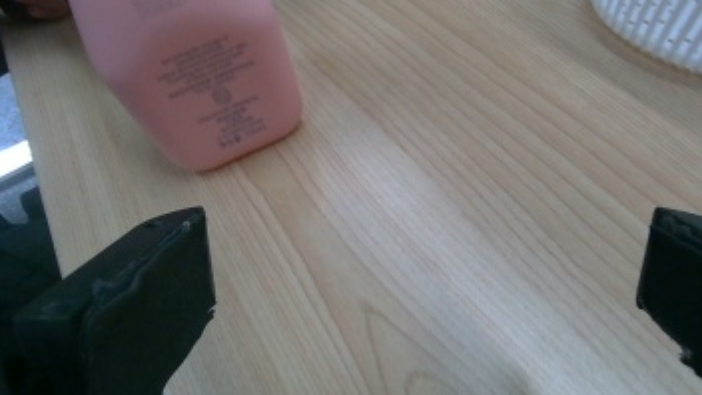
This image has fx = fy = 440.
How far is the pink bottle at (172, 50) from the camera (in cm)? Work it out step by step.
True size ≈ 6.7 cm
Edges: (99, 75), (277, 16)
Apparent size = √((277 − 99)² + (75 − 16)²) = 188 px
Depth = focal length × true size ÷ apparent size = 440 × 6.7 ÷ 188 = 15.7 cm
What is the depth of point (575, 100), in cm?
21.3
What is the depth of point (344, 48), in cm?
25.2
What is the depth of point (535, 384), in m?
0.146
